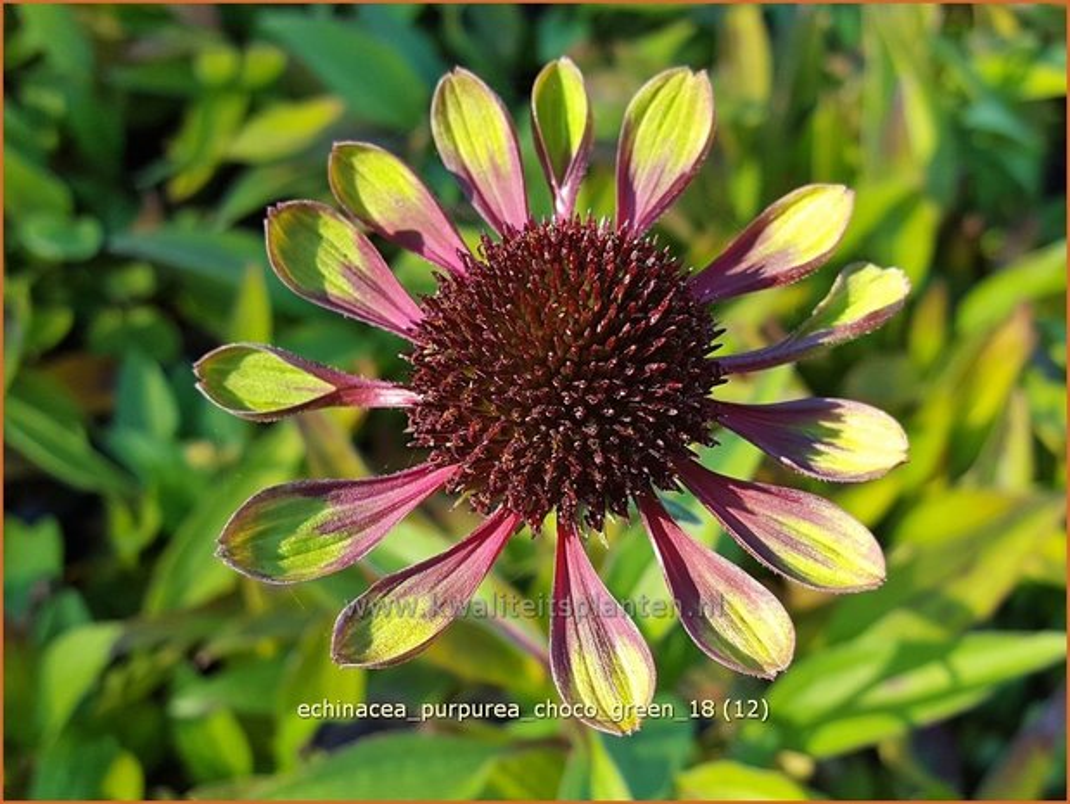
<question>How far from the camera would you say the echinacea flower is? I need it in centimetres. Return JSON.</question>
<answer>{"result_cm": 18.0}</answer>
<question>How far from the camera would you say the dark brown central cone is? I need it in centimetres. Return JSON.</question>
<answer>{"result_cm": 18.0}</answer>
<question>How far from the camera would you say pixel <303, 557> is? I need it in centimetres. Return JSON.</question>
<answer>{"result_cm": 18.0}</answer>
